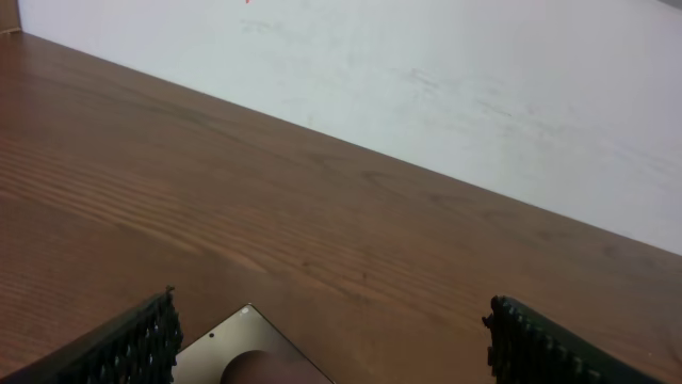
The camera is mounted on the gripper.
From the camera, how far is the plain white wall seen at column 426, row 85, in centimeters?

56.5 centimeters.

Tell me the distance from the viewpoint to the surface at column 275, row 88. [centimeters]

58.4 centimeters.

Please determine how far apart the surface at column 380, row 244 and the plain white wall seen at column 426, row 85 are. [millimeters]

300 millimeters.

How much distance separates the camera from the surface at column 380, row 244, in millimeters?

402 millimeters.

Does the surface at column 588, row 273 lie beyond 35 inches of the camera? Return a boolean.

False

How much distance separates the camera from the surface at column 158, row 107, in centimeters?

49.9 centimeters.

